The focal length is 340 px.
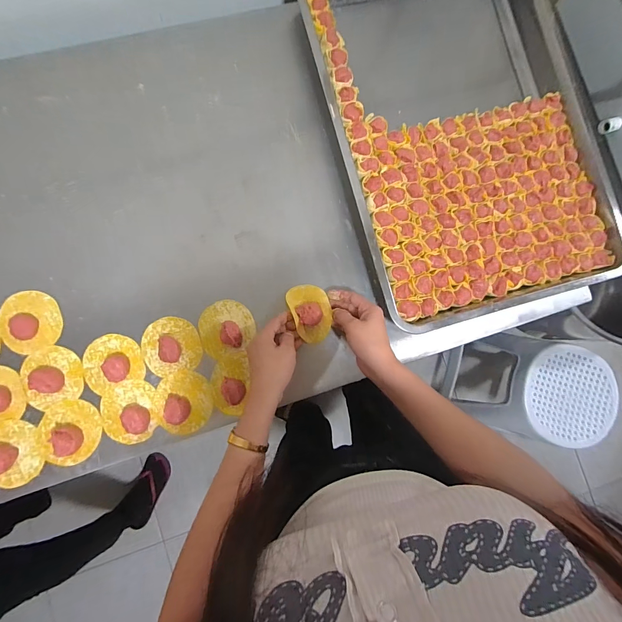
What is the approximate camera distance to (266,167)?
525 mm

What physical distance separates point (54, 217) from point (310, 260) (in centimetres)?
37.7

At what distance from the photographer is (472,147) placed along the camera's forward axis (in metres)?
0.531

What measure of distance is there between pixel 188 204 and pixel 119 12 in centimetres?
34.3

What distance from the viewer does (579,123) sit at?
1.752 ft

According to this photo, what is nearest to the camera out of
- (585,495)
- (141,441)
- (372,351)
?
(372,351)

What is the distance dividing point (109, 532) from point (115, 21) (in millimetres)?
1222

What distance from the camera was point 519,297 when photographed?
49.3 centimetres

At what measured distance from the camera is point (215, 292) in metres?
0.515

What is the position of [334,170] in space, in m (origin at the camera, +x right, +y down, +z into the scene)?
(0.037, -0.224, 0.545)

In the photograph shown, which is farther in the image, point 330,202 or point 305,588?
point 330,202

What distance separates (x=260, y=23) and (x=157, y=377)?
0.576m

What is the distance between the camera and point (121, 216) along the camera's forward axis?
50.7 cm

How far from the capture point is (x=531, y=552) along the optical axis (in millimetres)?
187

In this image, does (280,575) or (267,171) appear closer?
(280,575)

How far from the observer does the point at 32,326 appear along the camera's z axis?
1.538ft

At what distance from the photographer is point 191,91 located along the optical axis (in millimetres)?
529

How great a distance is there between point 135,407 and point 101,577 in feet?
4.740

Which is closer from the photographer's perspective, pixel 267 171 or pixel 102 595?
pixel 267 171

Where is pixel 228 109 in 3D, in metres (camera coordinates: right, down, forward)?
(-0.129, -0.317, 0.535)

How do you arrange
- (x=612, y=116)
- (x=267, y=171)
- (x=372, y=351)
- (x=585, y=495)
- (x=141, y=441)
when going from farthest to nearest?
(x=585, y=495) > (x=612, y=116) > (x=267, y=171) > (x=141, y=441) > (x=372, y=351)

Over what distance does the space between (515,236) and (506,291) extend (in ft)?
0.292

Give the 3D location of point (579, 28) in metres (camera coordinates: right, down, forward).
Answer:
(0.496, -0.522, 0.630)
